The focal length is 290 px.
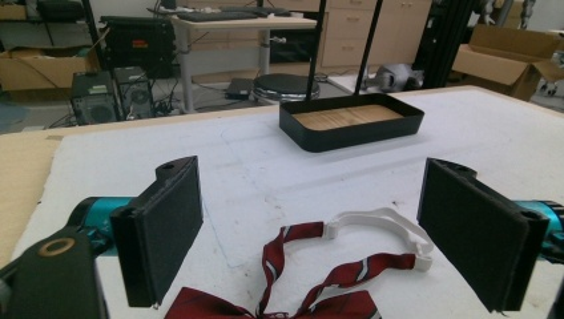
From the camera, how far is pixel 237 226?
24.2 centimetres

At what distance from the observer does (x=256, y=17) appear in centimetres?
156.5

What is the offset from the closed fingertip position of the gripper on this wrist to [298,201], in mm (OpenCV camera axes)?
(6, 32, 162)

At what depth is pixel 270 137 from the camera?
38.2cm

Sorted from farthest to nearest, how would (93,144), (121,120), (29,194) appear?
(121,120), (93,144), (29,194)

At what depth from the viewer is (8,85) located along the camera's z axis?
1886 mm

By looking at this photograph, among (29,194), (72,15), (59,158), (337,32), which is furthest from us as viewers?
(337,32)

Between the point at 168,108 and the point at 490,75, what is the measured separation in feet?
6.811

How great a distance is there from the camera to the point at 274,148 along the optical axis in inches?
14.18

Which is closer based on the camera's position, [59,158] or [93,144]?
[59,158]

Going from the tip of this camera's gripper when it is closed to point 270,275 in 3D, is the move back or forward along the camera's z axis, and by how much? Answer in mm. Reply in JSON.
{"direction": "forward", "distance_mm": 70}

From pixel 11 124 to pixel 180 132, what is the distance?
2005 millimetres

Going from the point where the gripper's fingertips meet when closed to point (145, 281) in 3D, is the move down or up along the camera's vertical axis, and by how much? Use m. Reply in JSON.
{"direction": "down", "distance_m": 0.021}

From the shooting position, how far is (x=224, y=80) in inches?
100.84

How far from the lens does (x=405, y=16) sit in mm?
2878

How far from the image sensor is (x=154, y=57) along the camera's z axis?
2.442 m

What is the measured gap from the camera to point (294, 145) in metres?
0.368

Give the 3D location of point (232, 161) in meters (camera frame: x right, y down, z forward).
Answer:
(-0.057, 0.002, 0.328)

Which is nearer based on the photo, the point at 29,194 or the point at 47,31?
the point at 29,194

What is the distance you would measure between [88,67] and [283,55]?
1.674 metres

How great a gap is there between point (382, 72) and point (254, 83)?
4.691 ft

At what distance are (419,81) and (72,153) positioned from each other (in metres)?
2.403

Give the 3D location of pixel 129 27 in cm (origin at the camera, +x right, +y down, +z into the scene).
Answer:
(-121.5, -105.6, 228.3)

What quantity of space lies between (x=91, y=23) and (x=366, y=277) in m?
2.747

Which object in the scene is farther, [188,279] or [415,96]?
[415,96]

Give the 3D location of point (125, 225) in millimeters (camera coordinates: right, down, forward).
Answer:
(-35, 15, 64)

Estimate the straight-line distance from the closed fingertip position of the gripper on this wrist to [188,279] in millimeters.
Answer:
134
